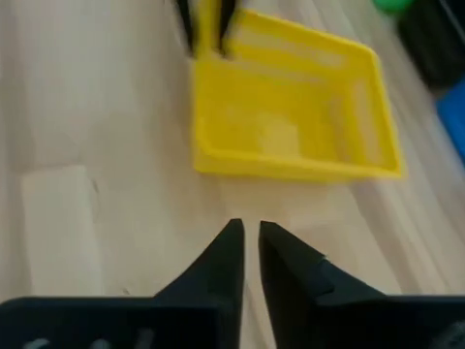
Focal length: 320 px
Question: am i left of the yellow basket at 294,120
Answer: yes

Question: gripper pushed 340mm where it points... still short of the yellow basket at 294,120?
Answer: no

Question: Using the camera on my hand, how far up or down is the yellow basket at 294,120 from where I point?
Answer: 3mm up

